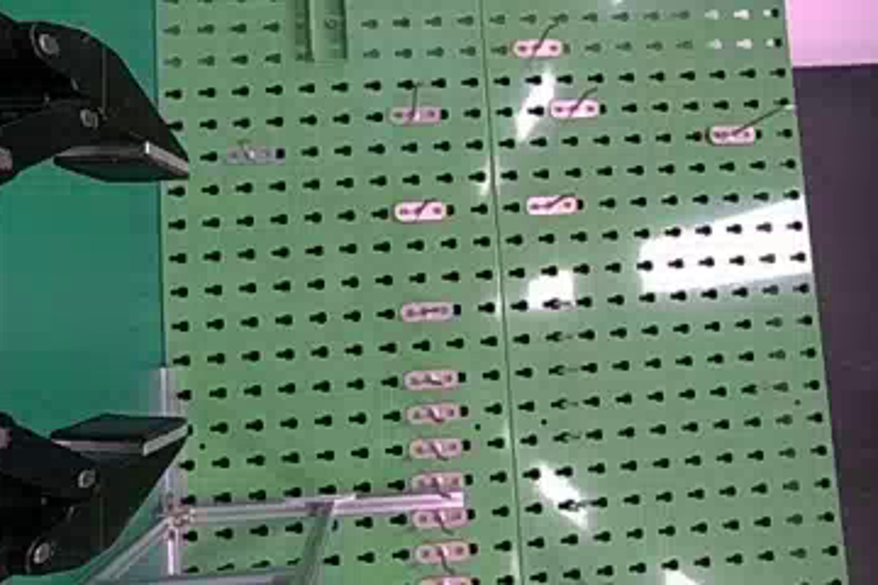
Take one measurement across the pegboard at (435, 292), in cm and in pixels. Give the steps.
Physical size ≈ 98.9 cm
Endpoints: (167, 292), (813, 292)
Size in pixels = 813 - 167 = 646 px
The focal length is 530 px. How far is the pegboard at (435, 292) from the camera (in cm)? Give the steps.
Distance = focal length × physical size / size in pixels = 530 × 98.9 / 646 = 81.1 cm
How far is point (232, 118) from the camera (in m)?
0.783
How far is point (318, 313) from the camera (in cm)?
77.6
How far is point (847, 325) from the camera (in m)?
0.887
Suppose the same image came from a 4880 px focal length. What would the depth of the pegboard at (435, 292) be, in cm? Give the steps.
Distance = focal length × physical size / size in pixels = 4880 × 98.9 / 646 = 747.1 cm
